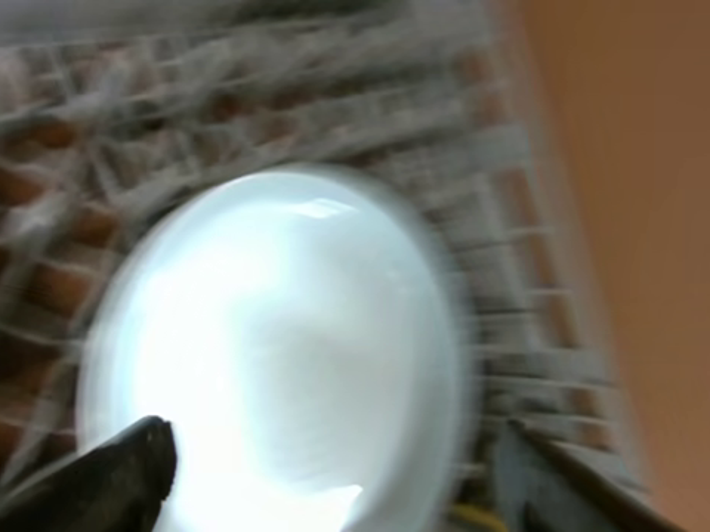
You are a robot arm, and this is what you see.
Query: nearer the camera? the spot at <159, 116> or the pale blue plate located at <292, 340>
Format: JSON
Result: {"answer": "pale blue plate located at <292, 340>"}
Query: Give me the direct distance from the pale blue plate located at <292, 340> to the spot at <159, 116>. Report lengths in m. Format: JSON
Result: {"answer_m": 0.161}
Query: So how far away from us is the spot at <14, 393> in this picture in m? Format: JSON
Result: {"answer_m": 0.219}
